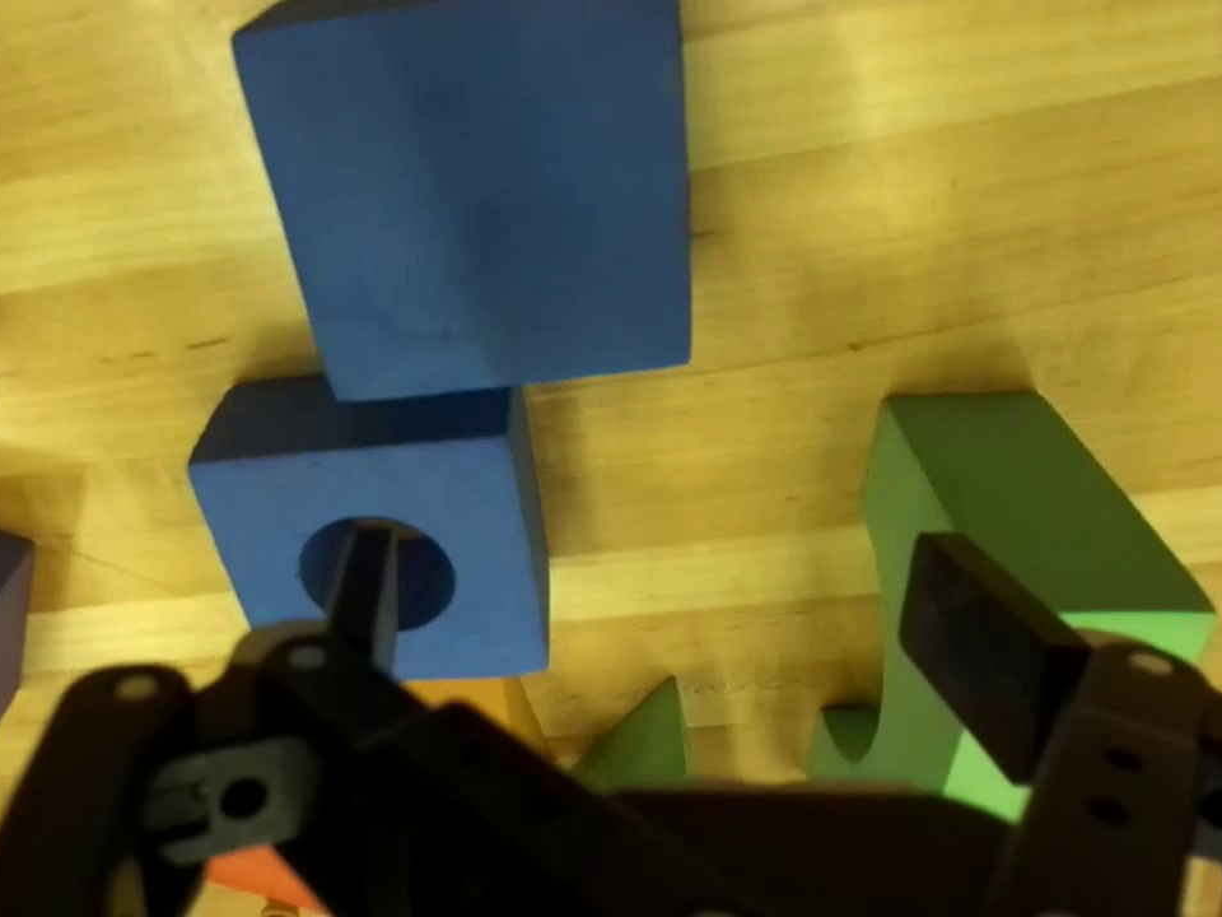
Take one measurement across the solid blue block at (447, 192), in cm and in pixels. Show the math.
Real size ≈ 7.4 cm
Edges: (278, 202), (686, 179)
Size in pixels = sqrt((686 - 278)^2 + (202 - 179)^2) = 409 px
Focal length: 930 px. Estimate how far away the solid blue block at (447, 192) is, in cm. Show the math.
Depth = focal length * real size / size in pixels = 930 * 7.4 / 409 = 16.8 cm
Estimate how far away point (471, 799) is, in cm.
8.3
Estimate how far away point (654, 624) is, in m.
0.276
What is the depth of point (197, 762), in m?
0.107
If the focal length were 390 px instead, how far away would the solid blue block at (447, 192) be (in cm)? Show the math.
Depth = focal length * real size / size in pixels = 390 * 7.4 / 409 = 7.1 cm
